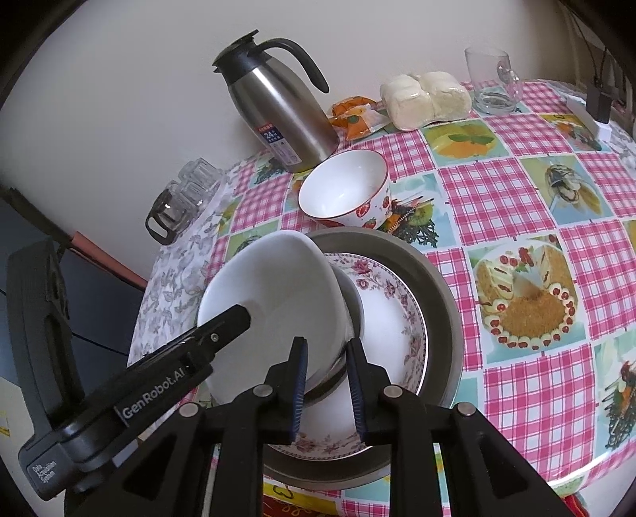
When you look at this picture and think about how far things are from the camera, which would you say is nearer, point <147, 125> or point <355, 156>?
Point <355, 156>.
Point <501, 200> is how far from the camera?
21.6 cm.
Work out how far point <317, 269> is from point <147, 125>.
76.8 cm.
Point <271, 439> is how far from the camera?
6.3 cm.
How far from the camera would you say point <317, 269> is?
13.5 cm.
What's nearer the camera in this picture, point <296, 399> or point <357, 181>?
Point <296, 399>.
